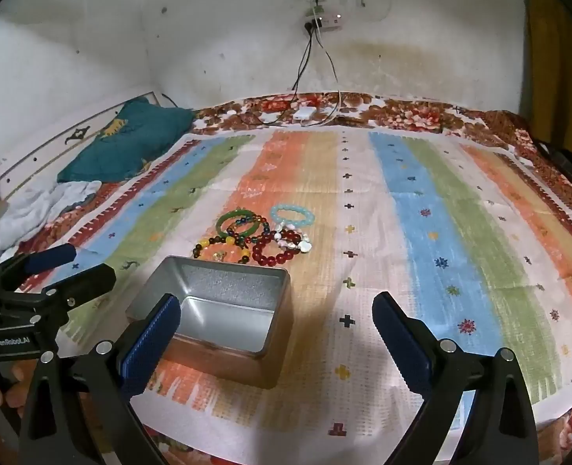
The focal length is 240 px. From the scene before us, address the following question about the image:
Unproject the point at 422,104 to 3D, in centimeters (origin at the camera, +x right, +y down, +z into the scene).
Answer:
(61.3, -57.1, 84.1)

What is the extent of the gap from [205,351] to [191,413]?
7.6cm

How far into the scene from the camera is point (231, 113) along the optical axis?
998 millimetres

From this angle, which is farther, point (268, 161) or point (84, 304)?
point (268, 161)

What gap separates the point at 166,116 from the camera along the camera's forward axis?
2.918ft

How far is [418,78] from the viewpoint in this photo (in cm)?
81.6

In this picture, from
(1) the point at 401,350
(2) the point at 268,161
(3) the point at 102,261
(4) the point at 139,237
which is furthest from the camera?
(2) the point at 268,161

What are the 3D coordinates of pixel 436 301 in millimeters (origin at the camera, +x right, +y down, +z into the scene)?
(175, 80, 234)

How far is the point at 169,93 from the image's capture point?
1101mm

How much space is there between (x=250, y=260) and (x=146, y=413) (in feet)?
0.788

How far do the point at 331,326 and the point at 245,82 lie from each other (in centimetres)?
117.6

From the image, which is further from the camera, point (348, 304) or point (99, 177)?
point (99, 177)

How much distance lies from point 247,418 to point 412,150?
0.705 meters

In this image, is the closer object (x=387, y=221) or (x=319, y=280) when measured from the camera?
(x=319, y=280)

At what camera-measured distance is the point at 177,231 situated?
0.393 metres

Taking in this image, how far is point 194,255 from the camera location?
33.7cm

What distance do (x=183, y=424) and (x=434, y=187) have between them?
55.9 centimetres

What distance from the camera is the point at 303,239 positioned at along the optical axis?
34.9 centimetres

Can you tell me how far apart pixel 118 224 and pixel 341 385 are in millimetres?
514

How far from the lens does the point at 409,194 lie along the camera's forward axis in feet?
1.369

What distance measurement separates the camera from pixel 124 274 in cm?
31.0

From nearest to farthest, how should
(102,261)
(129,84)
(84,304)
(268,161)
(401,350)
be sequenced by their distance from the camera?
(401,350) → (84,304) → (102,261) → (268,161) → (129,84)

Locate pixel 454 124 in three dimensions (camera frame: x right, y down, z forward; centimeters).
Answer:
(69.0, -43.8, 73.6)
